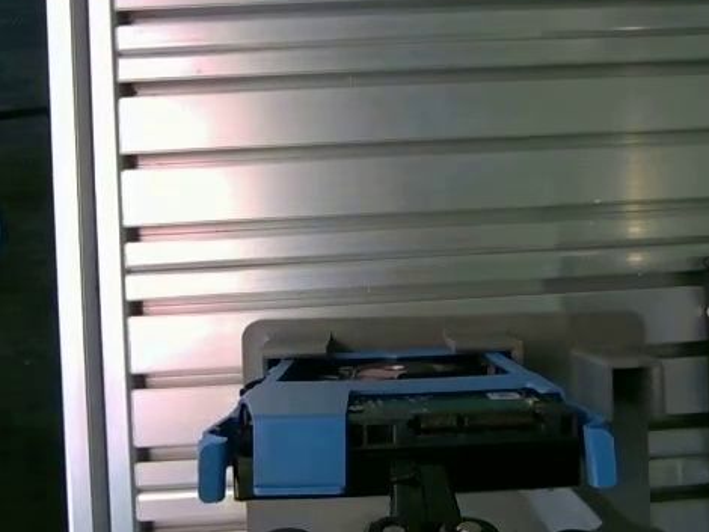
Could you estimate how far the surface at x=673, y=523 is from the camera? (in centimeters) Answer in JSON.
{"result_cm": 32.3}
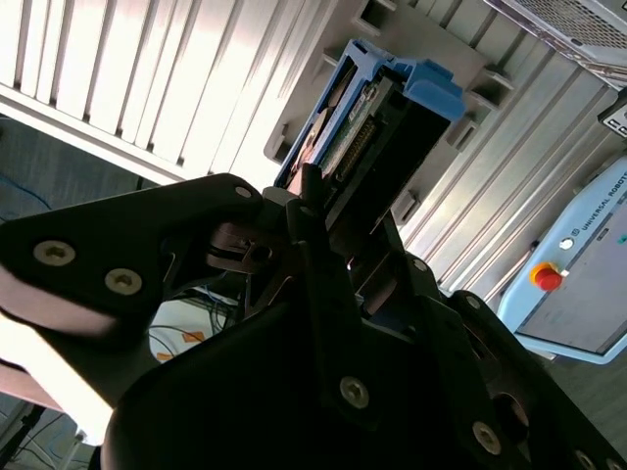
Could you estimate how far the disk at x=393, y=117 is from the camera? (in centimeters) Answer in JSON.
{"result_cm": 11.6}
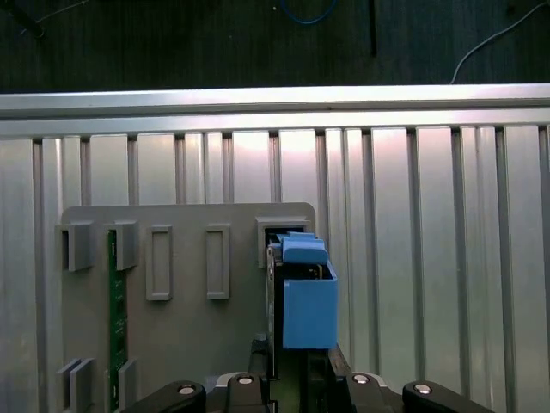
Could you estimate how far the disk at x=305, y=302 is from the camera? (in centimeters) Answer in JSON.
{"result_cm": 12.0}
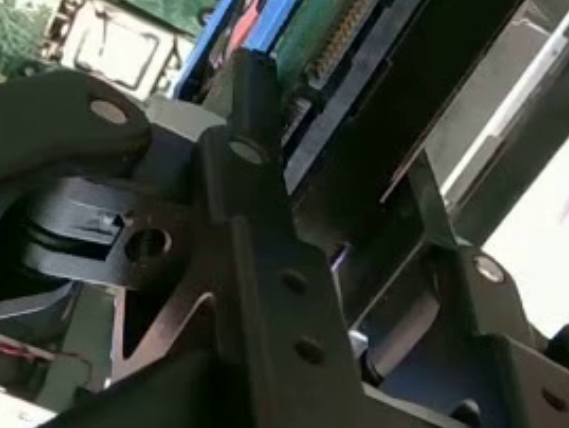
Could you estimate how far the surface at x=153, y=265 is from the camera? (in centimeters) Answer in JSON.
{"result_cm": 11.4}
